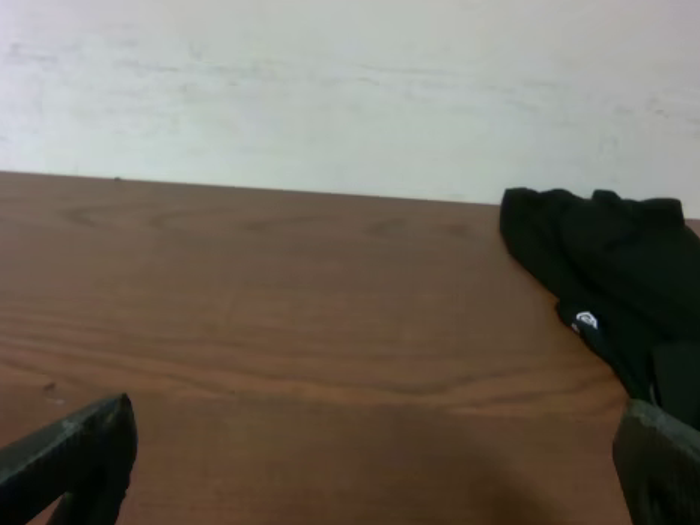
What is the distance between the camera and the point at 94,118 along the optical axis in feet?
1.96

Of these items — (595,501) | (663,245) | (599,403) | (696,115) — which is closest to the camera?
(595,501)

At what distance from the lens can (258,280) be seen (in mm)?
447

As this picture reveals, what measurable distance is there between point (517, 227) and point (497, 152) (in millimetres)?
102

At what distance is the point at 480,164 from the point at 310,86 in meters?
0.22

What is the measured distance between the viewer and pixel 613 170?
572 mm

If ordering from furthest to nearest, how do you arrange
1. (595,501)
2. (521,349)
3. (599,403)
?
(521,349)
(599,403)
(595,501)

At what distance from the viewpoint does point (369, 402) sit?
32.6cm

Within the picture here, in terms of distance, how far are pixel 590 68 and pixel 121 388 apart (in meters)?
0.55

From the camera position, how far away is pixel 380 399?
12.96 inches

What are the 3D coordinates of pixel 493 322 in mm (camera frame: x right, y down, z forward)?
(120, 50, 405)

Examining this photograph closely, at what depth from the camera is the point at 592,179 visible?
581 millimetres

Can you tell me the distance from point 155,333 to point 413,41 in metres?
0.39

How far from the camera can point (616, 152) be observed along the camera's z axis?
562mm

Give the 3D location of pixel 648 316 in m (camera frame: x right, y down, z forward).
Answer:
(0.240, 0.044, 0.379)

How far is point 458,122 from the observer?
56.2cm

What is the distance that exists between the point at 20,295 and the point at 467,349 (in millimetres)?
366

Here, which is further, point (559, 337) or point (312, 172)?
point (312, 172)

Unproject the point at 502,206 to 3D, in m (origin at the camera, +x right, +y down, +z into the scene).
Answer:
(0.183, -0.067, 0.579)

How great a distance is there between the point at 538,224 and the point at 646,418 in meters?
0.47

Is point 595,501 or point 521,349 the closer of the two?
point 595,501

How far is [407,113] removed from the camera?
0.56 meters

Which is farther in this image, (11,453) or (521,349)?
(521,349)
